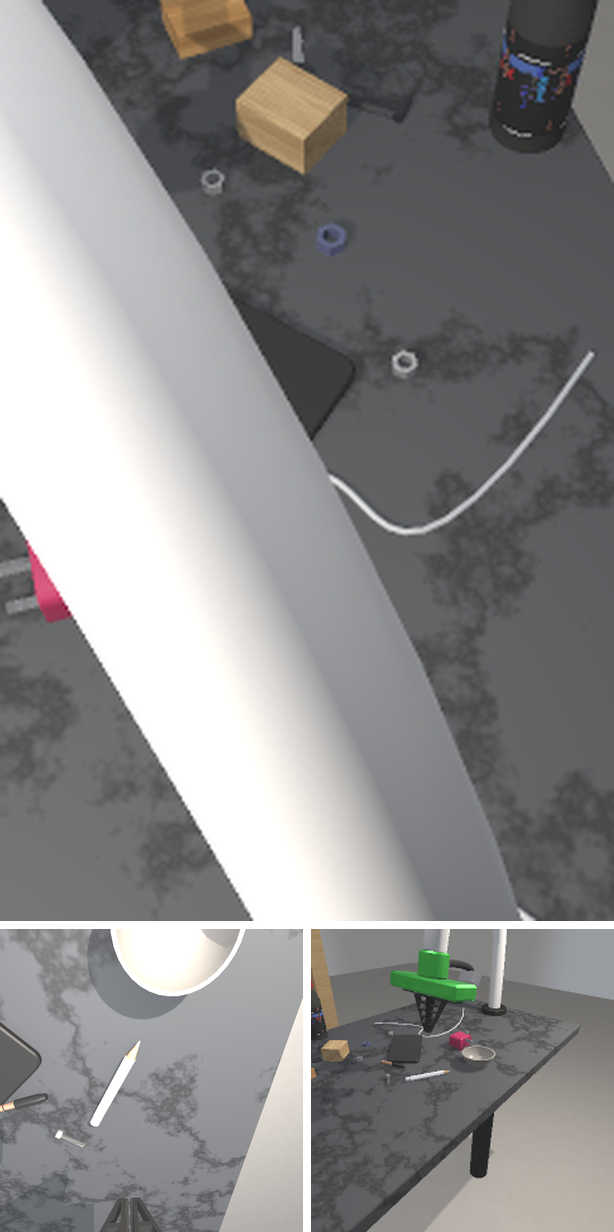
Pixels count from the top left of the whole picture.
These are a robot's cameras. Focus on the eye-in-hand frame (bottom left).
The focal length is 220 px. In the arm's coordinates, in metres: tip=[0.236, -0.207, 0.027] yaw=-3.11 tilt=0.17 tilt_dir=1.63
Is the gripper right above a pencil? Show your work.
Pencil: at (115, 1085)
Where the gripper would land: (125, 1091)
Gap right in the image ≈ -0.010 m
Gap up in the image ≈ 0.013 m
Image right, in the arm's axes = (cos(yaw), sin(yaw)) = (cos(-3.11), sin(-3.11)) = (-1.000, -0.032)
Image up, in the arm's axes = (-sin(yaw), cos(yaw)) = (0.032, -1.000)
Move = gap right × image right + gap up × image up = -0.010 × (-1.000, -0.032) + 0.013 × (0.032, -1.000) = (0.010, -0.013) m
Goal = tip + move = (0.236, -0.207) + (0.010, -0.013) = (0.246, -0.220) m
Distance to move = √(0.010² + (-0.013)²) = 0.016 m
Lined up (within 0.02 m)? 0.016 < 0.02, so yes
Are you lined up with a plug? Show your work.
Plug: at (20, 1103)
Where the gripper would land: (125, 1091)
Gap right in the image ≈ -0.102 m
Gap up in the image ≈ -0.003 m
Image right, in the arm's axes = (cos(yaw), sin(yaw)) = (cos(-3.11), sin(-3.11)) = (-1.000, -0.032)
Image up, in the arm's axes = (-sin(yaw), cos(yaw)) = (0.032, -1.000)
Move = gap right × image right + gap up × image up = -0.102 × (-1.000, -0.032) + (-0.003) × (0.032, -1.000) = (0.102, 0.006) m
Goal = tip + move = (0.236, -0.207) + (0.102, 0.006) = (0.338, -0.201) m
Distance to move = √(0.102² + 0.006²) = 0.102 m
Lined up (within 0.02 m)? 0.102 ≥ 0.02, so no
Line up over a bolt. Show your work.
Bolt: at (68, 1138)
Where the gripper would land: (125, 1091)
Gap right in the image ≈ -0.065 m
Gap up in the image ≈ -0.056 m
Image right, in the arm's axes = (cos(yaw), sin(yaw)) = (cos(-3.11), sin(-3.11)) = (-1.000, -0.032)
Image up, in the arm's axes = (-sin(yaw), cos(yaw)) = (0.032, -1.000)
Move = gap right × image right + gap up × image up = -0.065 × (-1.000, -0.032) + (-0.056) × (0.032, -1.000) = (0.063, 0.058) m
Goal = tip + move = (0.236, -0.207) + (0.063, 0.058) = (0.299, -0.149) m
Distance to move = √(0.063² + 0.058²) = 0.086 m
Lined up before moving (within 0.02 m)? 0.086 ≥ 0.02, so no
